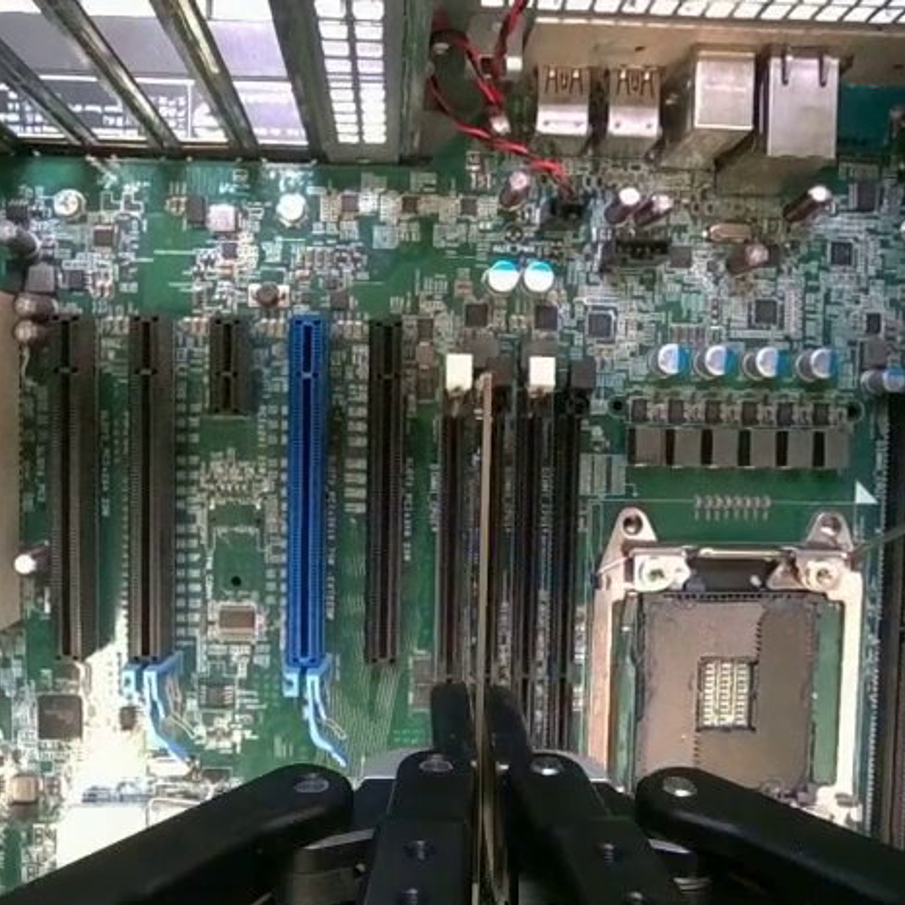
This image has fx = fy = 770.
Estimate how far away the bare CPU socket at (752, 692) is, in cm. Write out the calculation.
Actual size: about 4.8 cm
Endpoints: (644, 687), (812, 695)
Apparent size = sqrt((812 - 644)^2 + (695 - 687)^2) = 168 px
Distance from the camera = focal length * actual size / apparent size = 770 * 4.8 / 168 = 22.0 cm
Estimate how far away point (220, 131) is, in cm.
18.8
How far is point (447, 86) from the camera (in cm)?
18.5
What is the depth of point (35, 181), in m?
0.200
